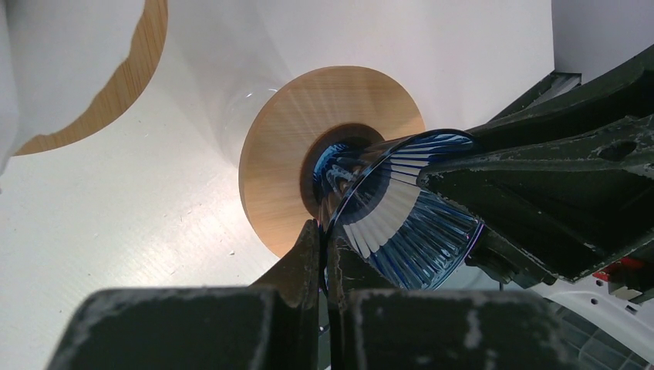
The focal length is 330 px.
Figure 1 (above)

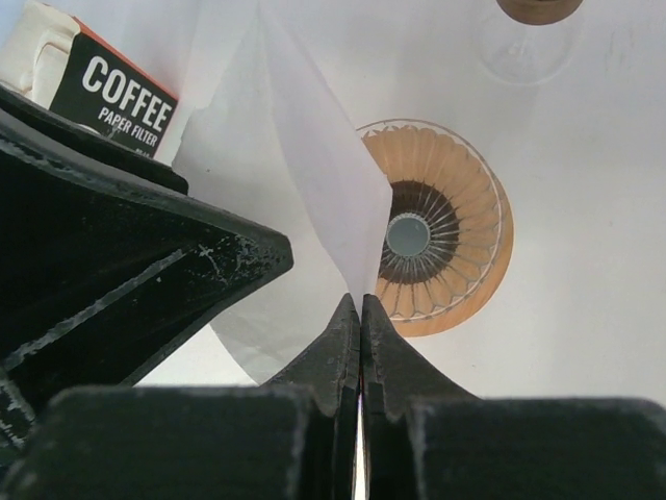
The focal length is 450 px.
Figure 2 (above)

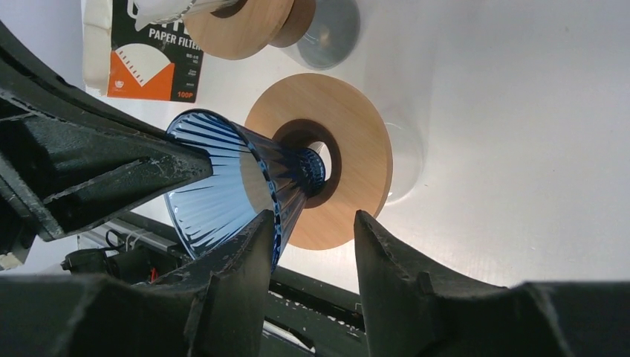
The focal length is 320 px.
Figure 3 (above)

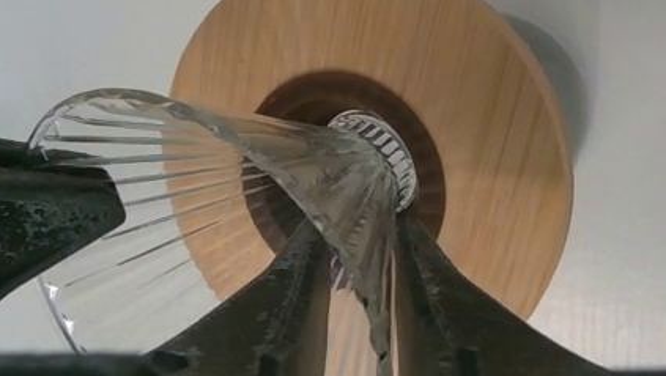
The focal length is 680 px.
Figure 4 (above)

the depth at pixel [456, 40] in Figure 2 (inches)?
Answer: 15.9
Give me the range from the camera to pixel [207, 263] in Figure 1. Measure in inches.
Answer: 12.6
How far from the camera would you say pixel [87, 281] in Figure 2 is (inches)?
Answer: 4.3
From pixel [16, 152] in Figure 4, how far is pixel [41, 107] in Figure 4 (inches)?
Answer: 12.7
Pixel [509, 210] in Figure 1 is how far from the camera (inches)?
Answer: 5.9
